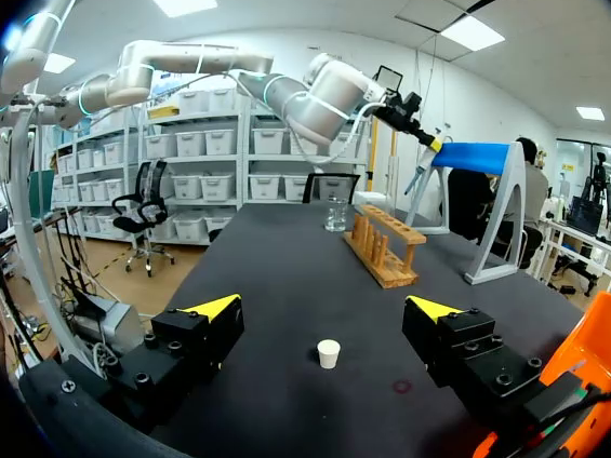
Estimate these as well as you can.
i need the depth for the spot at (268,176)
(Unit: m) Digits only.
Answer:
2.0
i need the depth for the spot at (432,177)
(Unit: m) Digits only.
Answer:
2.6
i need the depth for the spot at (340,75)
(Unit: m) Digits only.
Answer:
0.3
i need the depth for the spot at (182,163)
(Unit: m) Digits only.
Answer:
2.2
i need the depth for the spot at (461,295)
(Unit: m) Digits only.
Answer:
0.3
